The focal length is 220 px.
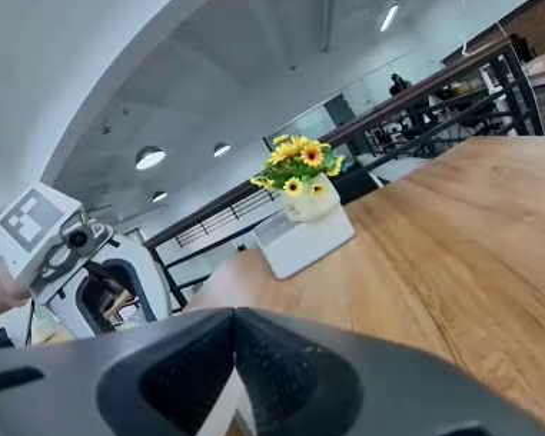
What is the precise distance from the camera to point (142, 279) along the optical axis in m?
0.175

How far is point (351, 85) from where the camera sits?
17.280 ft

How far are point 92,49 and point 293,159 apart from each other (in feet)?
5.968

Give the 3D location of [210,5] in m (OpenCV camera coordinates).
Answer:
(-0.804, -3.278, 2.339)

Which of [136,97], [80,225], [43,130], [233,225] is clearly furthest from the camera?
[233,225]

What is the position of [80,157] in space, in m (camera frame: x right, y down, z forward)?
(-4.139, -1.282, 3.466)

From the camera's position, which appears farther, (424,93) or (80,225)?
(424,93)

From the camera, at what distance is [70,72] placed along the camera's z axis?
1.043 metres

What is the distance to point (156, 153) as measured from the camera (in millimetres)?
2940

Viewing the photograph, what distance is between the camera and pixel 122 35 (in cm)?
90.2

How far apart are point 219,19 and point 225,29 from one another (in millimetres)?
288

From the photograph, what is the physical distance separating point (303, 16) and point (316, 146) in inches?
208.14

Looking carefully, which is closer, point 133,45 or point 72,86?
point 133,45

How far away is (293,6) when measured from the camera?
3145mm

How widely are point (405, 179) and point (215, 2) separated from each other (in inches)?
149.81

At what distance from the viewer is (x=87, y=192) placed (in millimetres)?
4517

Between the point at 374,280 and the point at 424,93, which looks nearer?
the point at 374,280

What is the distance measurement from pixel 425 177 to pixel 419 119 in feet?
10.234

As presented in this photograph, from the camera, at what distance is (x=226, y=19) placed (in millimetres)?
2784

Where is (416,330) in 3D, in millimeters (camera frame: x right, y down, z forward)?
(161, 123, 209)

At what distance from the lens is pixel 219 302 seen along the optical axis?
514mm

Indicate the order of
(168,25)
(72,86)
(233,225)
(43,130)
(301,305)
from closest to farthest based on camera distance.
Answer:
(301,305) < (168,25) < (72,86) < (43,130) < (233,225)

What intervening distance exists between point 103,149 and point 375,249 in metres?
5.555
